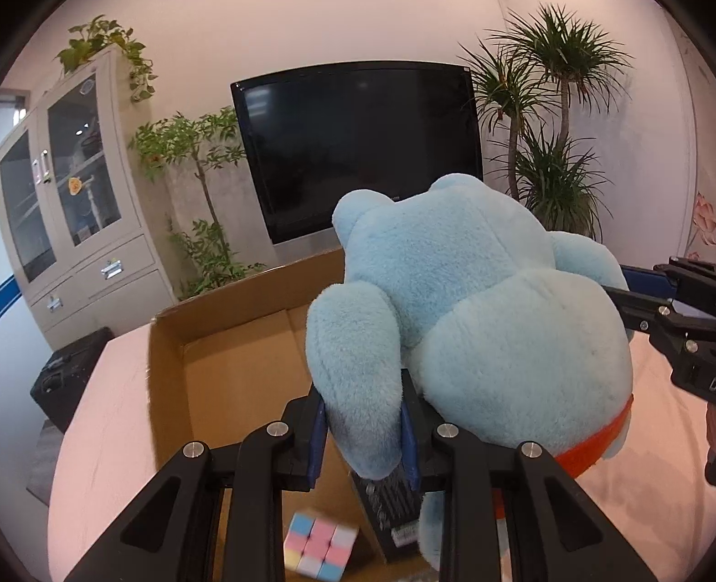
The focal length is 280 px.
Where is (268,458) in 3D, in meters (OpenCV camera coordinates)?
(-0.024, 0.044, 0.062)

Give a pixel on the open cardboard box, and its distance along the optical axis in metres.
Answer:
[231,355], 0.345 metres

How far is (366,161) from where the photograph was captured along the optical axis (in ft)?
3.602

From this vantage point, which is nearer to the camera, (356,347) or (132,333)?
(356,347)

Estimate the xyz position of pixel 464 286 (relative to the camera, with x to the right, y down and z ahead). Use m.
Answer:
(0.042, -0.002, 0.106)

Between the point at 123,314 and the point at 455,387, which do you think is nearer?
the point at 455,387

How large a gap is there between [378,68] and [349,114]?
0.860 ft

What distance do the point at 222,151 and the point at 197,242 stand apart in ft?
1.434

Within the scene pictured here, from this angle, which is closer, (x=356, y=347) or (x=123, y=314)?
(x=356, y=347)

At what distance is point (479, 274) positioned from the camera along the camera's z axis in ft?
0.345

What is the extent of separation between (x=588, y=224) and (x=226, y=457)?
173.7 cm

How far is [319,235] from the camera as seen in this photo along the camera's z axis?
1.338 meters

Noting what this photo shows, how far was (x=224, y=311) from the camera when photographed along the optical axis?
0.348 meters

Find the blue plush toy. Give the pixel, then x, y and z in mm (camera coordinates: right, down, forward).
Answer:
(486, 323), at (47, 12, 96)

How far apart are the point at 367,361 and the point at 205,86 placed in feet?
4.399

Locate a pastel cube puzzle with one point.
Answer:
(320, 547)

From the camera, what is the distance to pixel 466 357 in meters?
0.092

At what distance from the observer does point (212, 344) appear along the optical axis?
1.168ft

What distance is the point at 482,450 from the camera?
0.208 ft

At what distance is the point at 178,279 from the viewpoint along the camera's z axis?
0.978 meters

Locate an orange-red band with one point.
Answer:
(591,451)
